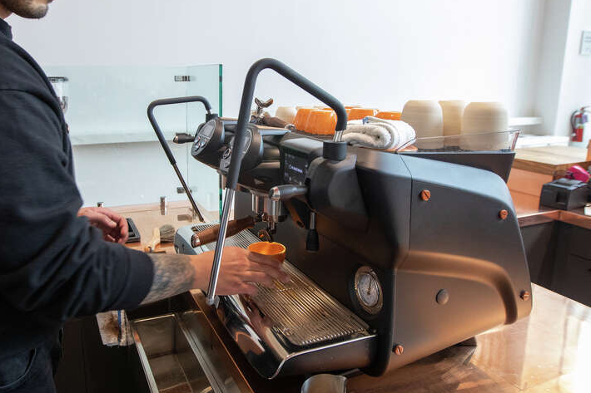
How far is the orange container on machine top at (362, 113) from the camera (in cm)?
114.0
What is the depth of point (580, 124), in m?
3.64
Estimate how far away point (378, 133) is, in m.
0.88
